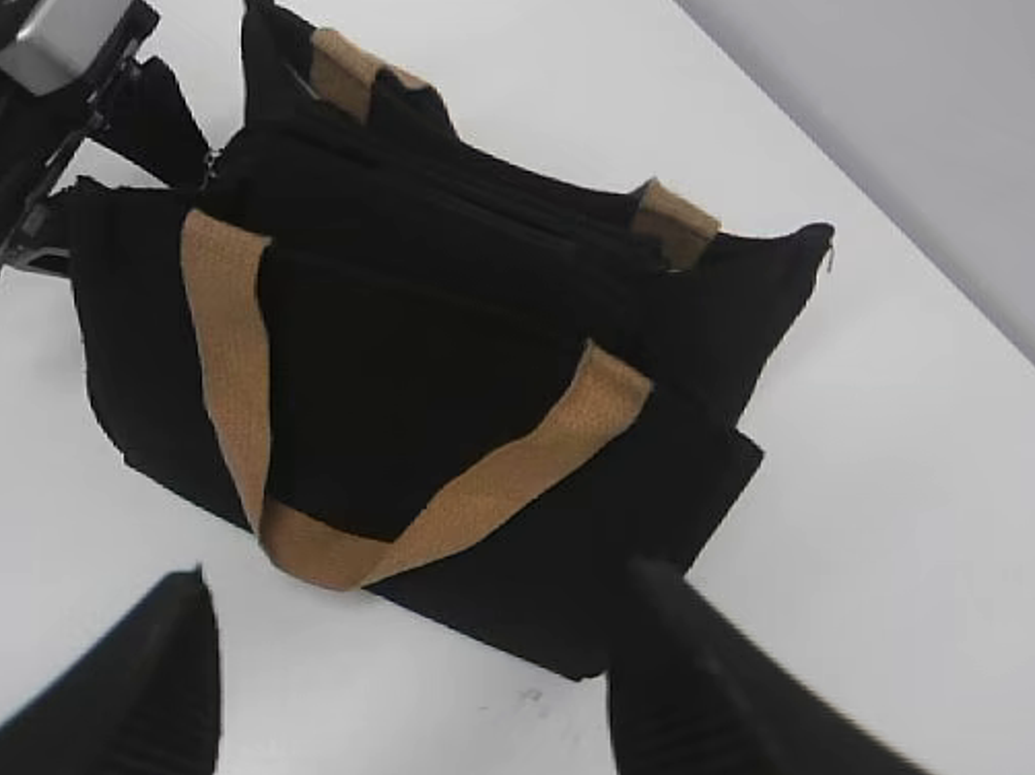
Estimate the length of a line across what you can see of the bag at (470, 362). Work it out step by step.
Real size ~ 22.6 cm
Edge pixels: (68, 188), (747, 482)
Size in the image = sqrt((747 - 68)**2 + (482 - 188)**2) = 740 px
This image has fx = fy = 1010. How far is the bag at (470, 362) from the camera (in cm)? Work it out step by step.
Distance from the camera = focal length * real size / size in the image = 1010 * 22.6 / 740 = 30.8 cm
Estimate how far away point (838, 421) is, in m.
0.500
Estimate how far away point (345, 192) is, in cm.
30.4
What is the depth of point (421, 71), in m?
0.552
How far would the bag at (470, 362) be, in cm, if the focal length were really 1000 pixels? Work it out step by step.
Distance from the camera = focal length * real size / size in the image = 1000 * 22.6 / 740 = 30.5 cm
